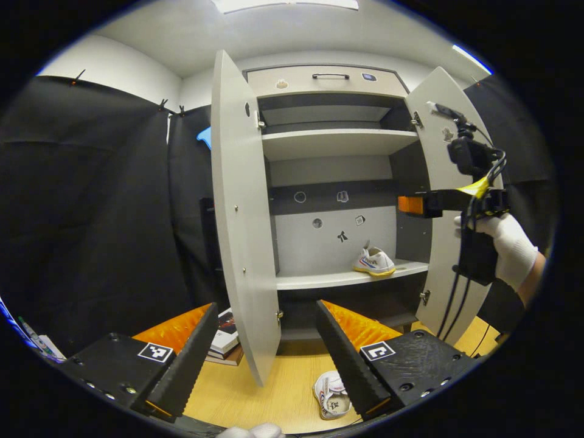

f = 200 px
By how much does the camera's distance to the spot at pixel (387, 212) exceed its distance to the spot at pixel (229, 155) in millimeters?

About 485 millimeters.

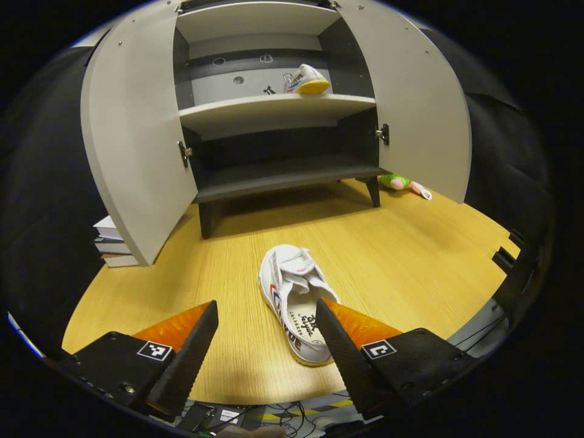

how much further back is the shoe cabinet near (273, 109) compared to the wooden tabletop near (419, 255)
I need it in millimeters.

About 70 millimeters.

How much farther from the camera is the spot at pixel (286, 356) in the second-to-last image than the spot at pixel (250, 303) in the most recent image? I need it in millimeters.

231 millimeters.

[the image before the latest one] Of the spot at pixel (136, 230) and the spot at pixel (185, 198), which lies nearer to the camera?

The spot at pixel (136, 230).

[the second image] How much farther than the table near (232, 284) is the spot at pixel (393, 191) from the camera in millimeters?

About 272 millimeters.

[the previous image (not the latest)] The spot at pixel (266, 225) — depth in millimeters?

About 430 millimeters.

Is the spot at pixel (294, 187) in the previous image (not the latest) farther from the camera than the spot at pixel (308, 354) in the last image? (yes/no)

Yes.

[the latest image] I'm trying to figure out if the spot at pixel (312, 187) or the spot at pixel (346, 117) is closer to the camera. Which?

The spot at pixel (346, 117).

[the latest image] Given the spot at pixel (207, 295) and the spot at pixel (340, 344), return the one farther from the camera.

The spot at pixel (207, 295).

